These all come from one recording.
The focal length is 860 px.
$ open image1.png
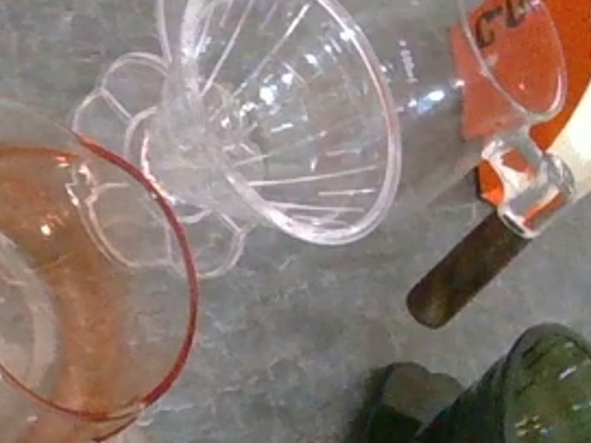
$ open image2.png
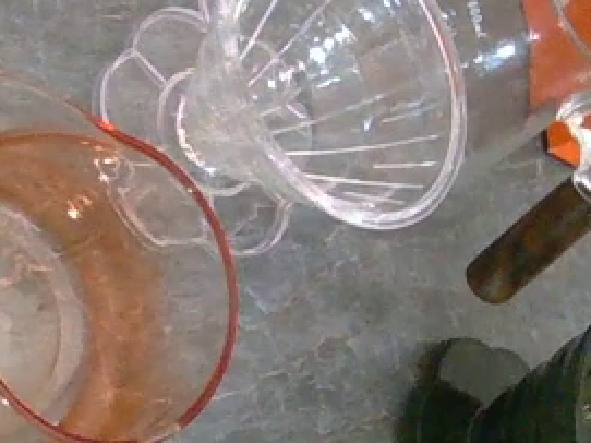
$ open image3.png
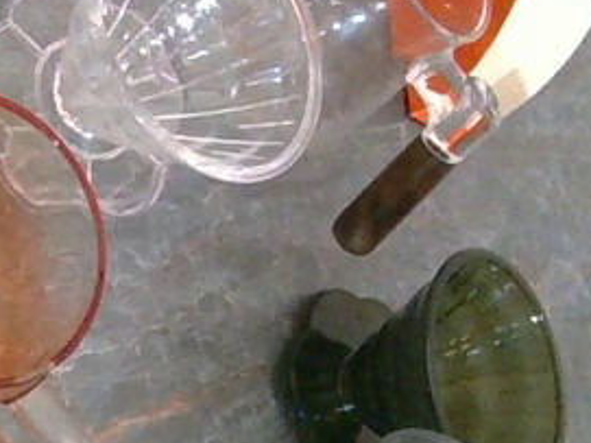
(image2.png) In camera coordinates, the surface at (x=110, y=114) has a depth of 301 millimetres.
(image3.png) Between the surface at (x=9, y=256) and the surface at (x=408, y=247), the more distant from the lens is the surface at (x=408, y=247).
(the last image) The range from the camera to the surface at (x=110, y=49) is 251 millimetres.
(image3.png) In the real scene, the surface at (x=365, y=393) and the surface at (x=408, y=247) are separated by 139 millimetres, point to point.
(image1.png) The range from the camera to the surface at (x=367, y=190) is 327 millimetres.
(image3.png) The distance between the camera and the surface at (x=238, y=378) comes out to 372 millimetres.
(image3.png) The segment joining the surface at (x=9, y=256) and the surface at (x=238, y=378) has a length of 127 millimetres.
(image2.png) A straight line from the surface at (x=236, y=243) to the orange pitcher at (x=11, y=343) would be 102 millimetres long.
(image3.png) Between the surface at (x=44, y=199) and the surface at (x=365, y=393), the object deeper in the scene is the surface at (x=365, y=393).
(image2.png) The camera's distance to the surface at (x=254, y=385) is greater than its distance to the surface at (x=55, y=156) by 100 millimetres.
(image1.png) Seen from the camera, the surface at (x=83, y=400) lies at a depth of 298 millimetres.
